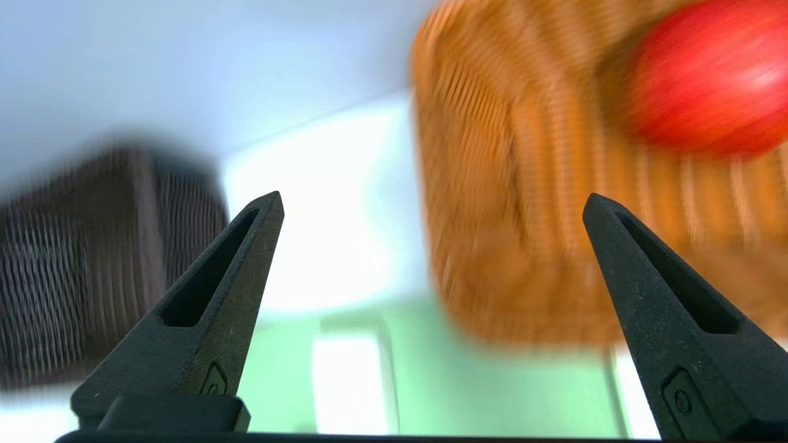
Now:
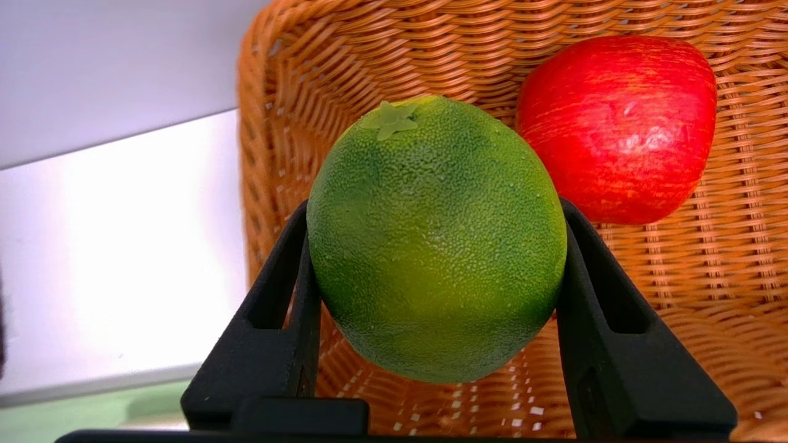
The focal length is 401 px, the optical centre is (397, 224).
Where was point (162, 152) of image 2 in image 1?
[336, 145]
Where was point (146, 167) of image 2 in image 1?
[326, 158]
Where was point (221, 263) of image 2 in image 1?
[386, 227]
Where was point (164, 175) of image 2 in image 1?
[339, 163]
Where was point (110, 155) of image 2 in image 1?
[299, 152]
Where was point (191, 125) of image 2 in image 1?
[357, 122]
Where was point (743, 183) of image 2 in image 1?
out of view
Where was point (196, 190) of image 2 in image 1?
[363, 172]
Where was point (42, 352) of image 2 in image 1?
hidden
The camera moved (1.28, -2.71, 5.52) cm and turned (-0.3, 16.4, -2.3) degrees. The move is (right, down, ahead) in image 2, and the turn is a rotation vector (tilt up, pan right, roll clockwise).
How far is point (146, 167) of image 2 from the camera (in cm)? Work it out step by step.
Match in image 1: (326, 158)
Lens distortion: small
Corrected for the turn = (326, 158) rotated by (0.3, -16.4, 2.3) degrees = (201, 144)
Disparity in x = 201 - 146 = 55 px
Pixels from centre = 201 - 397 = -196 px
Depth = (focal length * move right - pixels from centre * move ahead) / disparity = (401 * 1.28 - (-196) * 5.52) / 55 = (513.28 - (-1081.92)) / 55 = 1595.2 / 55 = 29.0 cm
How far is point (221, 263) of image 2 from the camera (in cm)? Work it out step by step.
Match in image 1: (386, 227)
Lens distortion: small
Corrected for the turn = (386, 227) rotated by (0.3, -16.4, 2.3) degrees = (267, 222)
Disparity in x = 267 - 221 = 46 px
Pixels from centre = 267 - 397 = -130 px
Depth = (focal length * move right - pixels from centre * move ahead) / disparity = (401 * 1.28 - (-130) * 5.52) / 46 = (513.28 - (-717.6)) / 46 = 1230.88 / 46 = 26.8 cm
